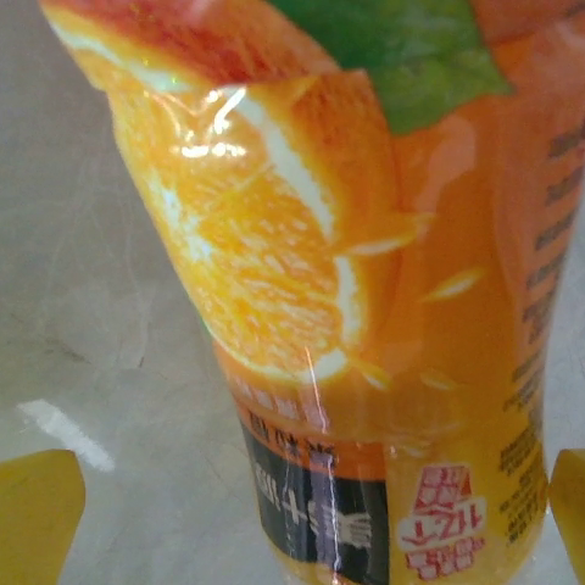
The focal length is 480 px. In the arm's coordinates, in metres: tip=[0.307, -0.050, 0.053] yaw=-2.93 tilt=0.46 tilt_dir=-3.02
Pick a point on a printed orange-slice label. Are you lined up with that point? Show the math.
Printed orange-slice label: pixel (391, 317)
Going straight down, the gripper lands at: (316, 475)
Gap right in the picture: about 0.004 m
Gap up in the picture: about 0.043 m
Picture right, in the arm's axes = (cos(yaw), sin(yaw)) = (cos(-2.93), sin(-2.93)) = (-0.978, -0.210)
Picture up, in the arm's axes = (-sin(yaw), cos(yaw)) = (0.210, -0.978)
Move = gap right * picture right + gap up * picture up = 0.004 * (-0.978, -0.210) + 0.043 * (0.210, -0.978) = (0.005, -0.043) m
Target = tip + move = (0.307, -0.050) + (0.005, -0.043) = (0.312, -0.093) m
Length of the move = sqrt(0.005^2 + (-0.043)^2) = 0.043 m
Lined up (within 0.02 m)? 0.043 >= 0.02, so no
